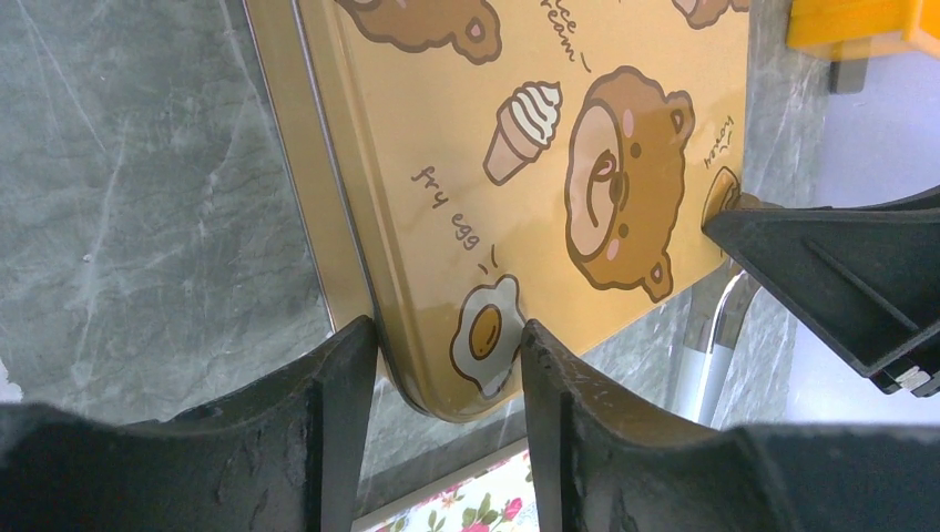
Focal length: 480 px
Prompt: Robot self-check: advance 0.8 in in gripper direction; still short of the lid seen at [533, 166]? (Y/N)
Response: Y

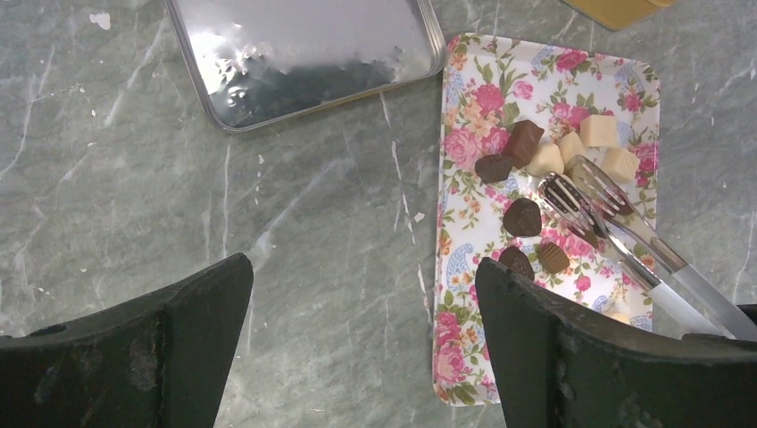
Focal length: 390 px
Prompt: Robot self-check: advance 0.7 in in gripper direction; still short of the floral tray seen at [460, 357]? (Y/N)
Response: Y

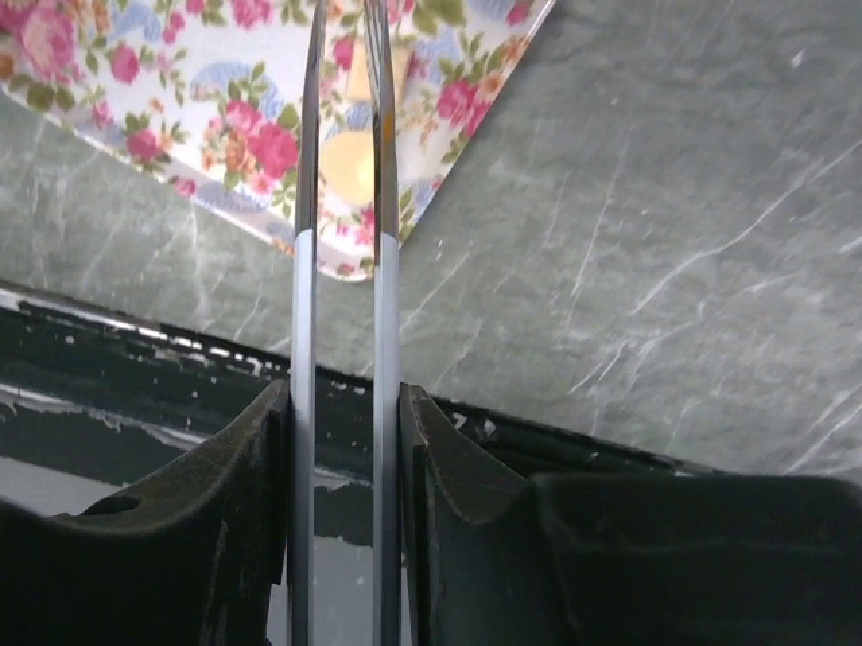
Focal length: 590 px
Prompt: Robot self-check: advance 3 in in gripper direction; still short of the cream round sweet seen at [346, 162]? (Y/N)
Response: Y

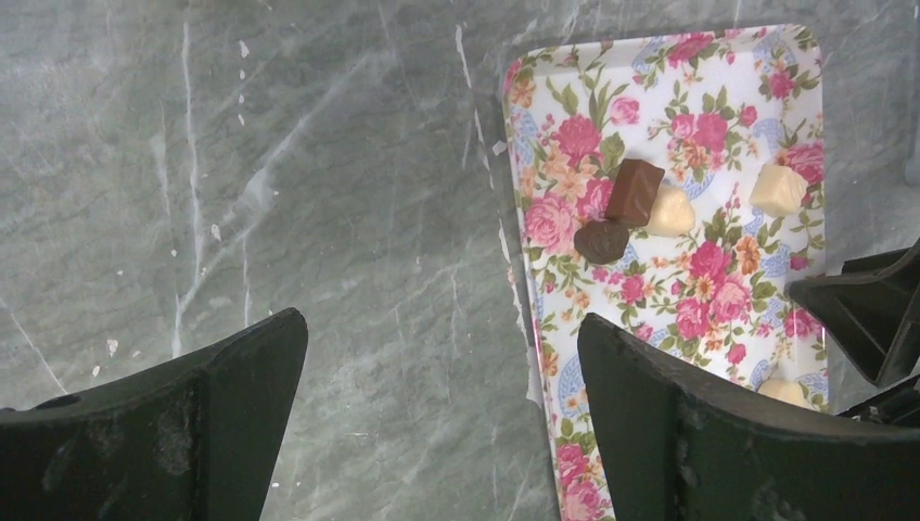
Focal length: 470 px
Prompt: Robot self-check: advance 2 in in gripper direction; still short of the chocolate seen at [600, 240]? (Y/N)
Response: Y

